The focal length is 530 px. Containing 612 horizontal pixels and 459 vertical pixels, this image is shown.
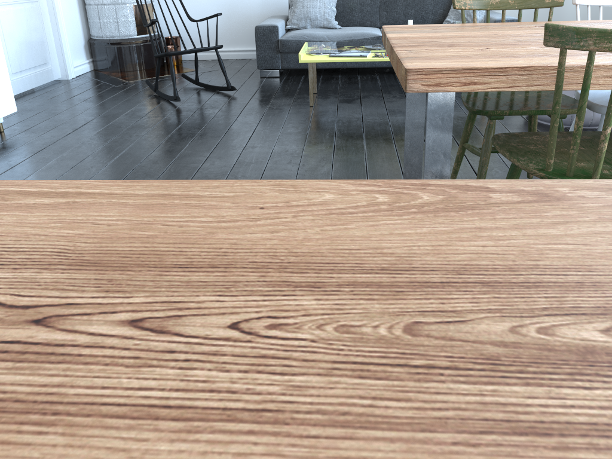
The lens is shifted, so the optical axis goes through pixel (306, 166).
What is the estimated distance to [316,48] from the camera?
9982 millimetres

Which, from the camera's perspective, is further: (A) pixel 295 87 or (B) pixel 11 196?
(A) pixel 295 87

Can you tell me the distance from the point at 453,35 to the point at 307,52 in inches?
317

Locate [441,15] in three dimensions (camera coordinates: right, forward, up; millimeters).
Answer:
(1374, 5319, 1531)

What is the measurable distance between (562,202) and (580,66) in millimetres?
1256

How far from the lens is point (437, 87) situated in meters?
1.31

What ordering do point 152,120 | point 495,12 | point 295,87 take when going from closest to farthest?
point 152,120 < point 295,87 < point 495,12

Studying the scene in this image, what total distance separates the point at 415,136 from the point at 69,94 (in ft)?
11.4

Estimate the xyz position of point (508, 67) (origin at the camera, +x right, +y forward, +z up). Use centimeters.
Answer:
(49, 128, 24)

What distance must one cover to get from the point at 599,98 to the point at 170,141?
2.28m

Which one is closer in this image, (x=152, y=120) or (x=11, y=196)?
(x=11, y=196)

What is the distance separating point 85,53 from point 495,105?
4.81m

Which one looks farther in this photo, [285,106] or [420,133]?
[285,106]

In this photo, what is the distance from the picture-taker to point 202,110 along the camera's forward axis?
3.88 metres

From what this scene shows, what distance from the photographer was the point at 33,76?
15.6 feet

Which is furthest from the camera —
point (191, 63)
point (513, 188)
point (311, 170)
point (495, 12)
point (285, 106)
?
point (191, 63)

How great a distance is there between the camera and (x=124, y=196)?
198mm

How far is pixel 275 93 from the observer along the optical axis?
14.2 ft

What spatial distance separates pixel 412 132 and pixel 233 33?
420 cm

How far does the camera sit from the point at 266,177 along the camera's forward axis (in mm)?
2588

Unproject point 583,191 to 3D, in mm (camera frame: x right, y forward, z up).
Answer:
(99, 188, -9)

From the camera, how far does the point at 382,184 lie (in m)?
0.20

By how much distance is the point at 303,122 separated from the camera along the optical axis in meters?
3.48
